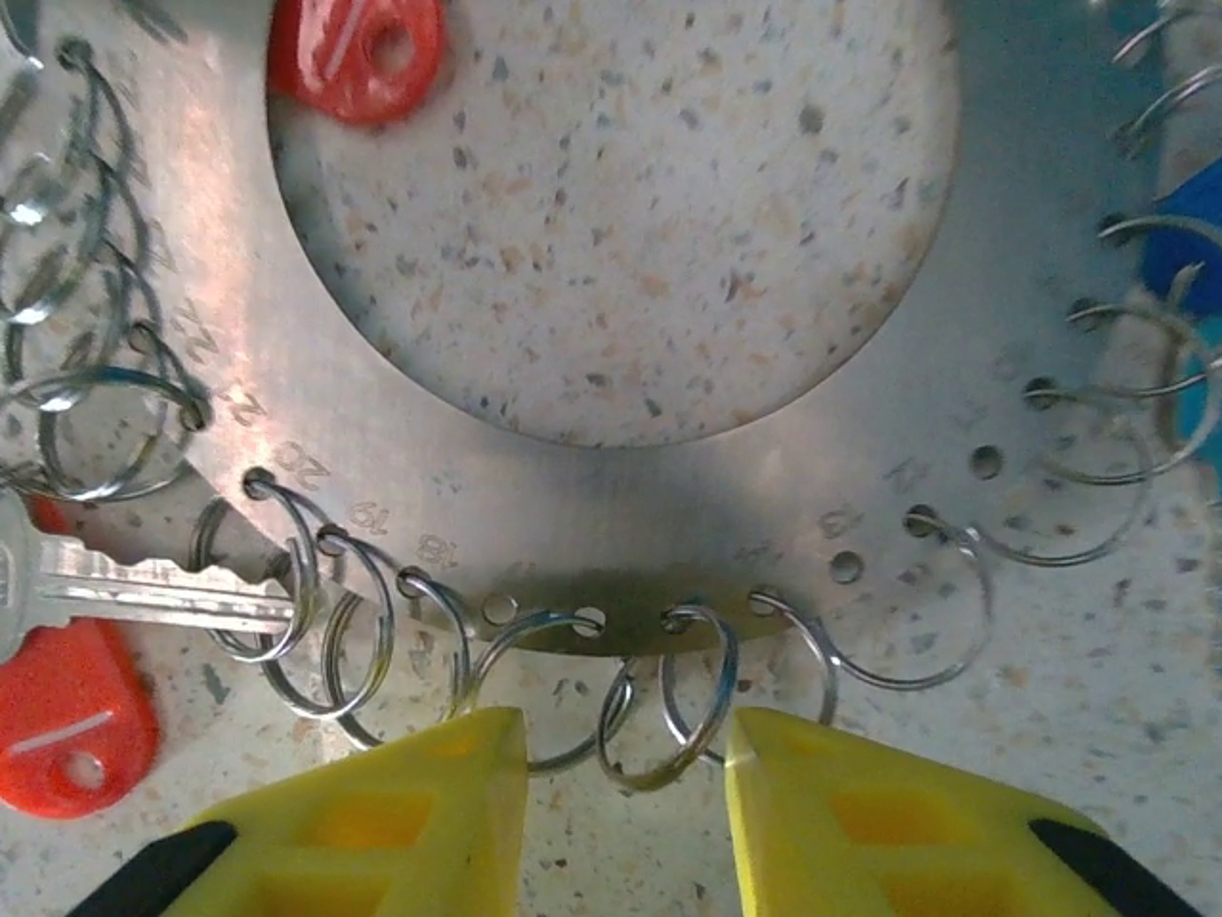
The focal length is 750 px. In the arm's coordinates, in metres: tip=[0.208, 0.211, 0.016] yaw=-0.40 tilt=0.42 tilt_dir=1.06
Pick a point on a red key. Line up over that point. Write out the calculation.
Red key: at (358, 62)
Where the gripper would land: (621, 717)
Error right in the image ≈ -0.033 m
Error up in the image ≈ 0.086 m
Image right, in the arm's axes = (cos(yaw), sin(yaw)) = (cos(-0.40), sin(-0.40)) = (0.921, -0.389)
Image up, in the arm's axes = (-sin(yaw), cos(yaw)) = (0.389, 0.921)
Move = error right · image right + error up · image up = -0.033 · (0.921, -0.389) + 0.086 · (0.389, 0.921) = (0.003, 0.092) m
Goal = tip + move = (0.208, 0.211) + (0.003, 0.092) = (0.211, 0.303) m
Distance to move = √(0.003² + 0.092²) = 0.092 m
Lined up before the move (within 0.02 m)? 0.092 ≥ 0.02, so no
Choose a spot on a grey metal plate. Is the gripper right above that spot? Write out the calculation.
Grey metal plate: at (631, 533)
Where the gripper would land: (621, 717)
Error right in the image ≈ 0.001 m
Error up in the image ≈ 0.025 m
Image right, in the arm's axes = (cos(yaw), sin(yaw)) = (cos(-0.40), sin(-0.40)) = (0.921, -0.389)
Image up, in the arm's axes = (-sin(yaw), cos(yaw)) = (0.389, 0.921)
Move = error right · image right + error up · image up = 0.001 · (0.921, -0.389) + 0.025 · (0.389, 0.921) = (0.011, 0.023) m
Goal = tip + move = (0.208, 0.211) + (0.011, 0.023) = (0.219, 0.234) m
Distance to move = √(0.011² + 0.023²) = 0.025 m
Lined up (within 0.02 m)? 0.025 ≥ 0.02, so no
